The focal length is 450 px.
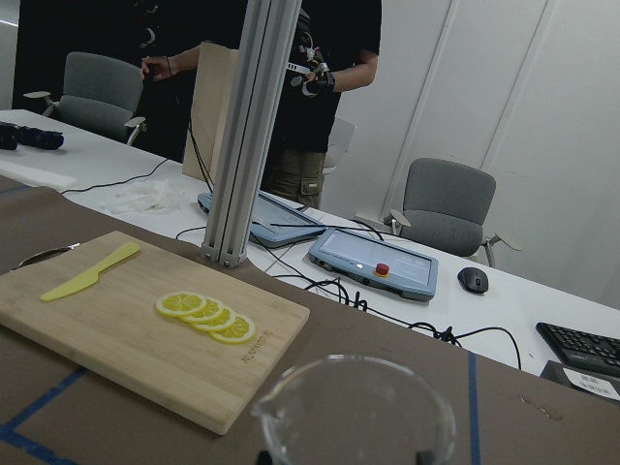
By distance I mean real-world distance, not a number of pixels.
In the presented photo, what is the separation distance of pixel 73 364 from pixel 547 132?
2376 mm

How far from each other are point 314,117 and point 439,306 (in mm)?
896

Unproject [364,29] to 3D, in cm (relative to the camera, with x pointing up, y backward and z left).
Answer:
(68.4, -152.0, -18.1)

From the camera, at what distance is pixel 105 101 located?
2.59m

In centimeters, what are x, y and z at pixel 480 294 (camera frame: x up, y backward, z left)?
(-15.6, -109.5, -41.5)

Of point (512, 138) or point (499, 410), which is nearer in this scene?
point (499, 410)

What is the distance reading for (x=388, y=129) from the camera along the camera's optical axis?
2.45m

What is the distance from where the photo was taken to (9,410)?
1.251 ft

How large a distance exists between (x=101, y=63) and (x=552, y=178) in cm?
252.5

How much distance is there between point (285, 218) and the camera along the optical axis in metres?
1.17

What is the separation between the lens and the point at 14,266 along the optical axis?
57.1 centimetres

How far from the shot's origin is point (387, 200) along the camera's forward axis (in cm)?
257.2

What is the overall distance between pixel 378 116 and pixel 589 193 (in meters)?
1.15

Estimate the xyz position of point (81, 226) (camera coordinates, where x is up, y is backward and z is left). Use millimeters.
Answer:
(8, -714, 366)

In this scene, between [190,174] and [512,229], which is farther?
[512,229]

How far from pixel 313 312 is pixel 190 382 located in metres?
0.24

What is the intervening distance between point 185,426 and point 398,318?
1.846 ft

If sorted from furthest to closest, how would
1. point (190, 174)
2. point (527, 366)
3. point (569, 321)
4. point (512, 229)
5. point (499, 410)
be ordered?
point (512, 229)
point (190, 174)
point (569, 321)
point (527, 366)
point (499, 410)

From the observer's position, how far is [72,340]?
452 millimetres

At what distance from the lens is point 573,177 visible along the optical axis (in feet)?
7.46

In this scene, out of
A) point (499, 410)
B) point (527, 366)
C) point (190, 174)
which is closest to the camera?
point (499, 410)

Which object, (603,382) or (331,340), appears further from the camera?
(603,382)

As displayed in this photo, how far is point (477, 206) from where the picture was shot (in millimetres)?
2130
